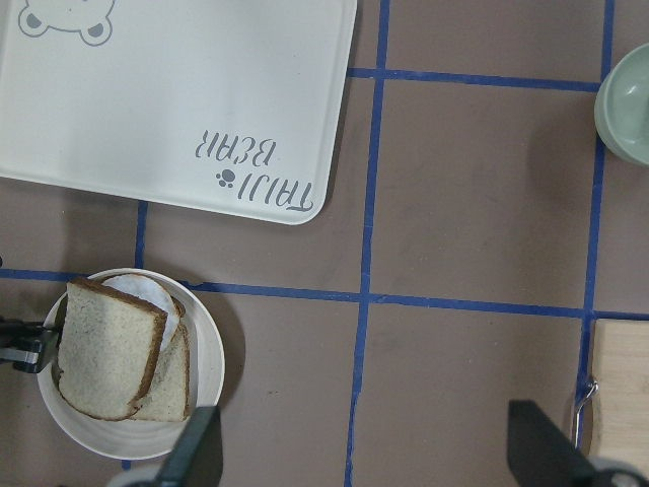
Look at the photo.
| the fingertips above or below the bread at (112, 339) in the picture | below |
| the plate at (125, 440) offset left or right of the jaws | left: 23 centimeters |
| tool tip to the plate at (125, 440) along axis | 33 centimeters |
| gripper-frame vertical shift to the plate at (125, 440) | down: 19 centimeters |
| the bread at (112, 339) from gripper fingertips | 38 centimeters |
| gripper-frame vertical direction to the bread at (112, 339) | down |
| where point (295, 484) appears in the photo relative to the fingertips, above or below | below |
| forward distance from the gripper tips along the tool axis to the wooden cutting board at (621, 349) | 32 centimeters |
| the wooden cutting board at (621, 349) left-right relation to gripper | right |
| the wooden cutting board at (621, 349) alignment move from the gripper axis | right: 29 centimeters; down: 8 centimeters |
